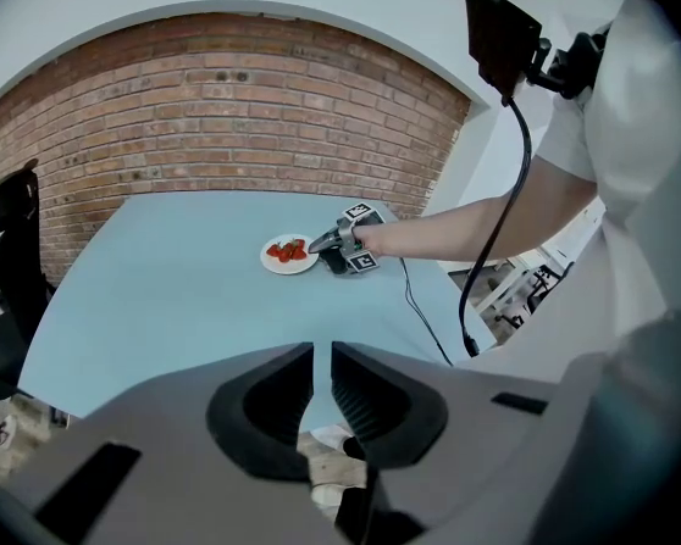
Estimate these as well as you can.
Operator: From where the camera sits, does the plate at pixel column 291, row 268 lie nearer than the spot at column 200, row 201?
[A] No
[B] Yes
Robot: B
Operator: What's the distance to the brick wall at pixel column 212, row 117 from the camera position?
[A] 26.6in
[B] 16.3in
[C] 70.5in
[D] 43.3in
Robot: B
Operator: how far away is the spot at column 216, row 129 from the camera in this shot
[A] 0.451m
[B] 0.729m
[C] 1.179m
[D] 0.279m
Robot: A
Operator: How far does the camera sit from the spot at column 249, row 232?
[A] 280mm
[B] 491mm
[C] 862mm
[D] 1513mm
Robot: B
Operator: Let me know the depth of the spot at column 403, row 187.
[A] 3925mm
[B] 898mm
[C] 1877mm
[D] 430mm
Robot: B
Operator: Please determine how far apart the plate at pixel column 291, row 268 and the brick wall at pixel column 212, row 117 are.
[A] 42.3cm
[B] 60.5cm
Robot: B
